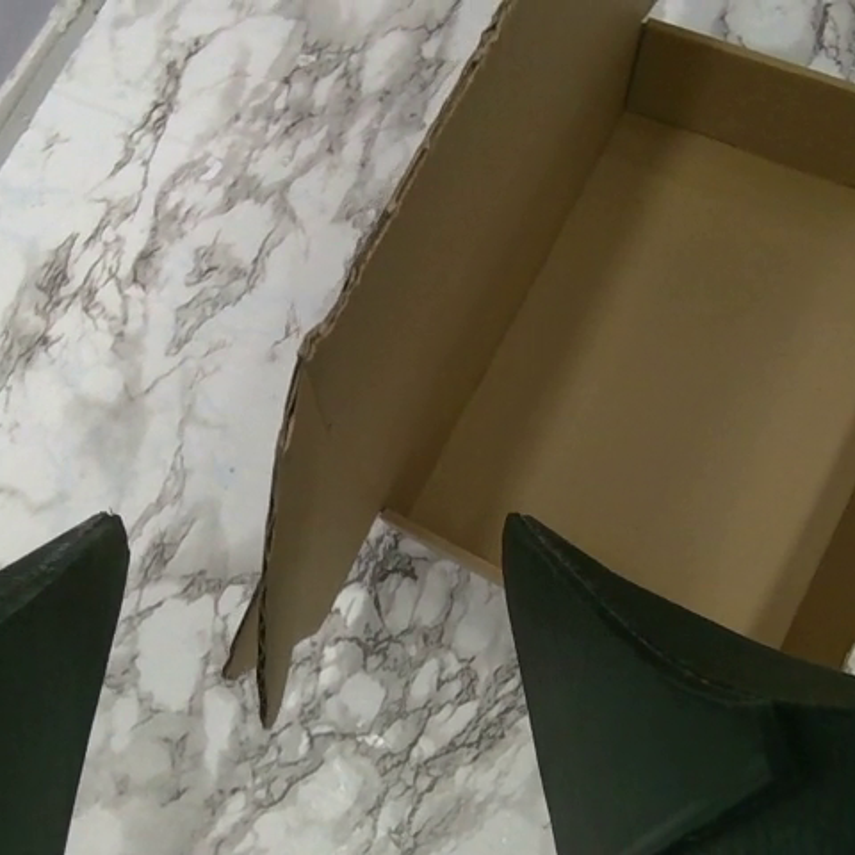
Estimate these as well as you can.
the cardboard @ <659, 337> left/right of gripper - right
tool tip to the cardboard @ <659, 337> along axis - 0.20 metres
